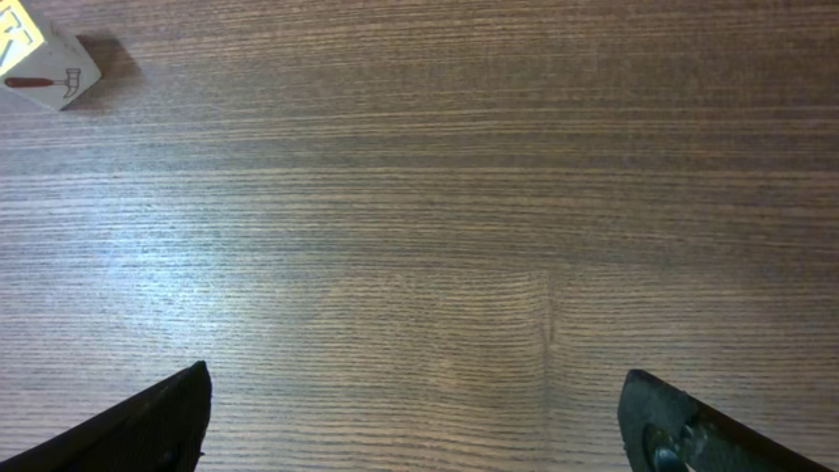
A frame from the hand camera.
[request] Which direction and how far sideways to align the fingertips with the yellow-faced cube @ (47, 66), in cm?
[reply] 16.5 centimeters left.
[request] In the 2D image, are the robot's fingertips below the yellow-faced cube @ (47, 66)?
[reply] Yes.
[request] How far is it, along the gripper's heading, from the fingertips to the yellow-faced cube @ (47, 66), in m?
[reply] 0.129 meters or so.
